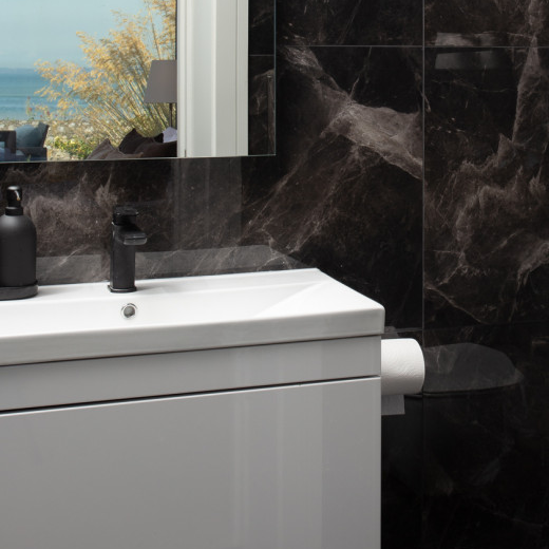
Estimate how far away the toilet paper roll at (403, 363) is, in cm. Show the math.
Edge pixels: (403, 338), (403, 395)
Physical size ≈ 13.1 cm
Apparent size = 395 − 338 = 57 px
Focal length ≈ 940 px
Depth = focal length × physical size / apparent size = 940 × 13.1 / 57 = 216.0 cm
